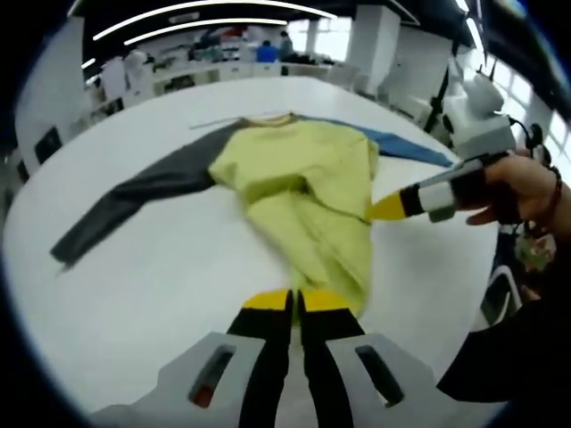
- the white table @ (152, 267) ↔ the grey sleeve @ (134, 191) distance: 122 millimetres
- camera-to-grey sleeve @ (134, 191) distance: 191 millimetres
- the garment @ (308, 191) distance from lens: 217 millimetres
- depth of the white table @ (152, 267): 144 millimetres
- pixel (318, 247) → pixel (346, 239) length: 31 millimetres
